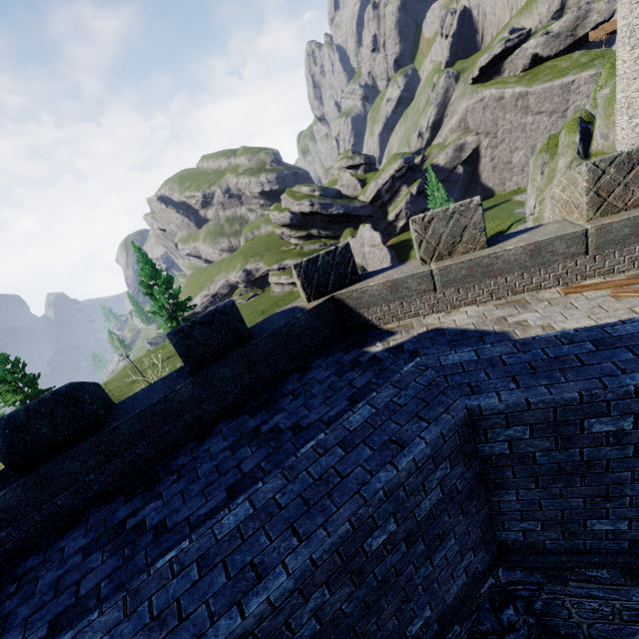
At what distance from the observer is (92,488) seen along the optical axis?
17.2 feet

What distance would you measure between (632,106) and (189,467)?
1171 inches

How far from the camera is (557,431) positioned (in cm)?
308

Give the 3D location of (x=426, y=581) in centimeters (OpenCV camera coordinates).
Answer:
(110, 270, 329)

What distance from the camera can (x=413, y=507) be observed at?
2.95 metres

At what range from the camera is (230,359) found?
6156 millimetres

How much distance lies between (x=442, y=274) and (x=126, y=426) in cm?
650

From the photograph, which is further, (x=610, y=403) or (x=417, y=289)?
(x=417, y=289)

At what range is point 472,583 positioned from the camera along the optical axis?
151 inches

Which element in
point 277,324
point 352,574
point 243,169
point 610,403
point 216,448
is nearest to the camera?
point 352,574

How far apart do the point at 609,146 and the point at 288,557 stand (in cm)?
3056

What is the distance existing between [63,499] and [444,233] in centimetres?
817

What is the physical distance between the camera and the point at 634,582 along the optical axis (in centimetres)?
432

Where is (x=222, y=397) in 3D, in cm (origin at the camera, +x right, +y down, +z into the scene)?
(-189, 152, 621)

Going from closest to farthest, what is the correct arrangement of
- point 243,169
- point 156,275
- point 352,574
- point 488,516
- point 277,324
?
point 352,574, point 488,516, point 277,324, point 156,275, point 243,169

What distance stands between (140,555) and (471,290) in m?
7.04

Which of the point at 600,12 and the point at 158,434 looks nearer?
the point at 158,434

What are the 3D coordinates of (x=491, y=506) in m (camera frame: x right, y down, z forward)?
(2.01, 2.18, 3.72)

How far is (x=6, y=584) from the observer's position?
4500 millimetres

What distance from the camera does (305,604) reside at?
2441 mm

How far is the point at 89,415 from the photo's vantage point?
5254 mm

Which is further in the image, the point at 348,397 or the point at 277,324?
the point at 277,324

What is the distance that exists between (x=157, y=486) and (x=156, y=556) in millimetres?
1313
